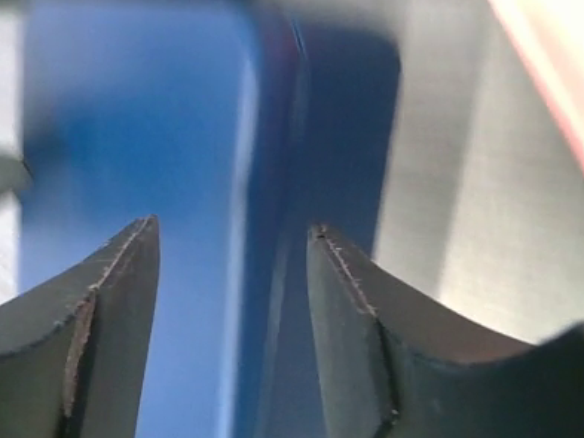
Need depth of pixel (349, 250) from the camera. Give it in mm. Roughly is fine.
=> Pixel (349, 250) lies at roughly 120 mm from the camera.
Estimate the distance from the camera to pixel (180, 389). Give it in mm. Roughly is fine.
=> The distance between the lens and pixel (180, 389) is 206 mm.
Camera-to-pixel (147, 229) range? Give it in mm. Roughly is fine.
=> Along the camera's viewing axis, pixel (147, 229) is 134 mm out.
